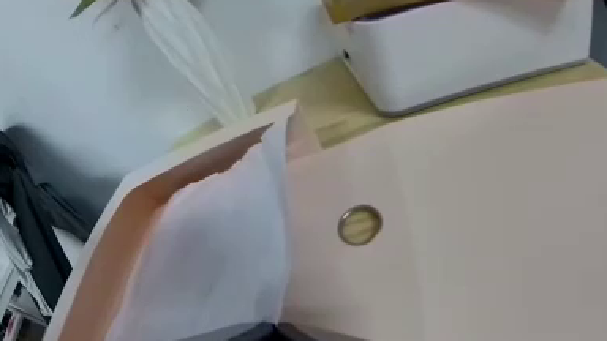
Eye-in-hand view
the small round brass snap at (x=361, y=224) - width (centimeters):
2.9
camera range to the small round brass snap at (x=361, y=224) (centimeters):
15.2
